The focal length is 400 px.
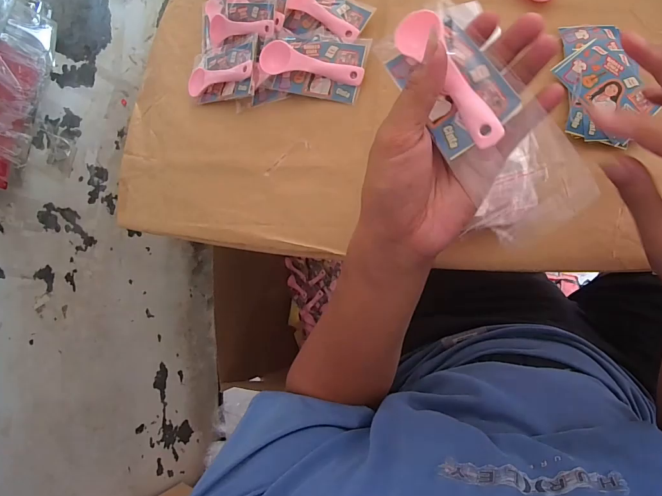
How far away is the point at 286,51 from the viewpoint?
1.198 feet

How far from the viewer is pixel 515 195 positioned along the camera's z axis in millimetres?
287

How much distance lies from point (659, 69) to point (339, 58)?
0.30m

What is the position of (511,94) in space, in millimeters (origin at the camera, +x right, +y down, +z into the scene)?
(105, -92, 204)

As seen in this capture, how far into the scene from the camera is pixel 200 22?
466 mm

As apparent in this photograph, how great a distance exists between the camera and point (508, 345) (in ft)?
1.25

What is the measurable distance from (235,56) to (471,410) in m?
0.43

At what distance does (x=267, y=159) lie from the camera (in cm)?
39.9

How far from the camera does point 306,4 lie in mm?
364

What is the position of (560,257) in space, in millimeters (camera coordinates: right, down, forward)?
(190, 12, 291)

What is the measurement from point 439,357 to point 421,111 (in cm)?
31.0

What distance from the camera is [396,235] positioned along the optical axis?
0.810 feet

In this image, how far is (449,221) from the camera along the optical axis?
9.56 inches

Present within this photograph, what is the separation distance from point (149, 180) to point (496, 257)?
0.42 metres

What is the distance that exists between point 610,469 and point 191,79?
1.881 feet

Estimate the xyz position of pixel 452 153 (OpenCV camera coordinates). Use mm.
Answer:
(74, -58, 229)

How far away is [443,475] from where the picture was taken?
0.707 ft
